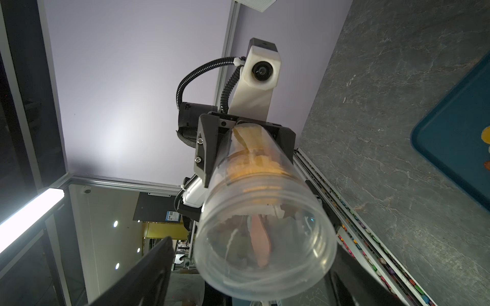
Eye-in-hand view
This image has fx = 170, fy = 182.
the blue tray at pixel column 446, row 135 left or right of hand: Right.
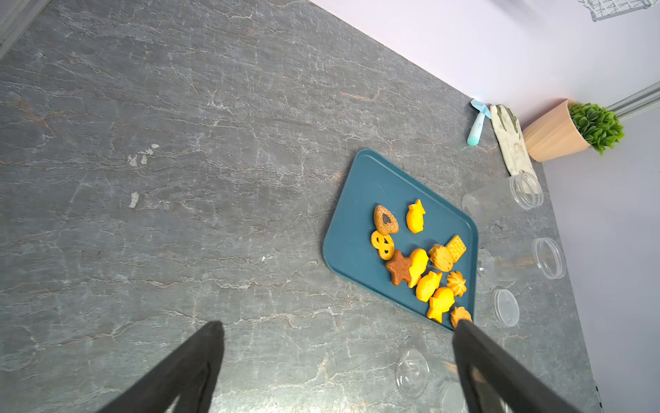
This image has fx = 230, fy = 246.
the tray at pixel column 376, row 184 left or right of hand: Right.
